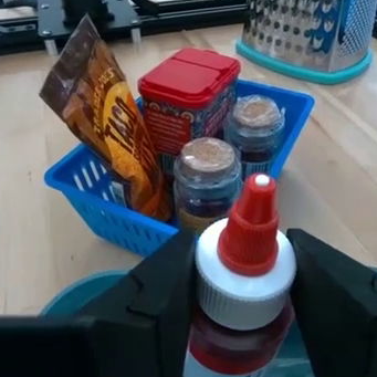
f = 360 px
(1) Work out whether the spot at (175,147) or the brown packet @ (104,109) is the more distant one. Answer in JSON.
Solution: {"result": "spot at (175,147)"}
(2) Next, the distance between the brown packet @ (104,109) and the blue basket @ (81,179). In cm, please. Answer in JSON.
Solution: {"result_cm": 5.2}
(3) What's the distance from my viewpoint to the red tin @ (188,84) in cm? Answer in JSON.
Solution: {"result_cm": 21.1}
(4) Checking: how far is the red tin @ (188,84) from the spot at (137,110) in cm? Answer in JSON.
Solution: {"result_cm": 3.4}
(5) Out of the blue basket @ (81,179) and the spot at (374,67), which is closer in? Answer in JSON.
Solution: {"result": "blue basket @ (81,179)"}
